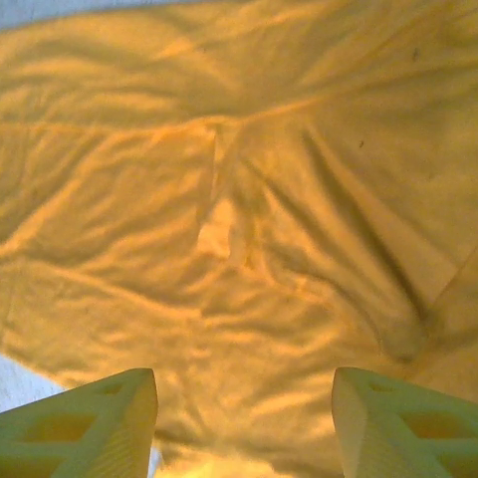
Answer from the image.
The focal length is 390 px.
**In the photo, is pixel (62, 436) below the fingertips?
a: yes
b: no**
a

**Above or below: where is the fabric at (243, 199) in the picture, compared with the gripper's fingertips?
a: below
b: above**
b

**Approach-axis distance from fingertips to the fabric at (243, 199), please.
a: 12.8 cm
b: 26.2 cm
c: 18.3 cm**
c

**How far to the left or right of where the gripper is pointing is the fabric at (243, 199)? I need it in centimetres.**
right 0.2 cm

